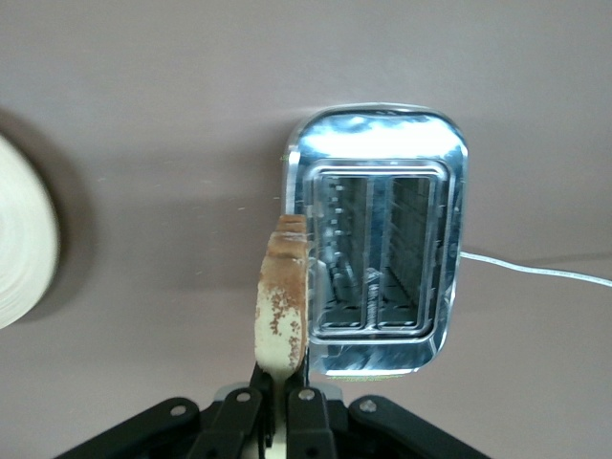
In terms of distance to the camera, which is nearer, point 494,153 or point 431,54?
point 431,54

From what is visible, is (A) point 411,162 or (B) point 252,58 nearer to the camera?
(A) point 411,162

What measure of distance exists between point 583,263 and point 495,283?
0.420 ft

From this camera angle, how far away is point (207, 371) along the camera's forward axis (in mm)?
554

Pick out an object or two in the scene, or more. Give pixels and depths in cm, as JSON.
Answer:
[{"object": "toast", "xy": [282, 301], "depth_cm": 13.2}]

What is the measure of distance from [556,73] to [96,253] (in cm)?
63.6

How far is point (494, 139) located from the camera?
0.47 meters

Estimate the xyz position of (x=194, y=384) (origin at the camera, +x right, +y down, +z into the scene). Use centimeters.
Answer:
(-17.3, 23.4, 55.9)

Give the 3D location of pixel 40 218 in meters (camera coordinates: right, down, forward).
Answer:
(-0.329, -0.015, 0.450)

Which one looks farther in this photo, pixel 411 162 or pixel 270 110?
pixel 270 110

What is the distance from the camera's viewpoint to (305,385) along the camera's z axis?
128 millimetres

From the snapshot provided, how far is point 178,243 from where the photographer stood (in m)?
0.50

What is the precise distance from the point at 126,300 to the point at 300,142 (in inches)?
14.85

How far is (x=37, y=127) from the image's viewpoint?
45.1cm

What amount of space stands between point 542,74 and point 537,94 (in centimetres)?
2.3

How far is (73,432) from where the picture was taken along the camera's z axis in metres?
0.58

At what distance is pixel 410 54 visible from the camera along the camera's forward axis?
441mm

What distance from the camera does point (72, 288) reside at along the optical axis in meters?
0.51
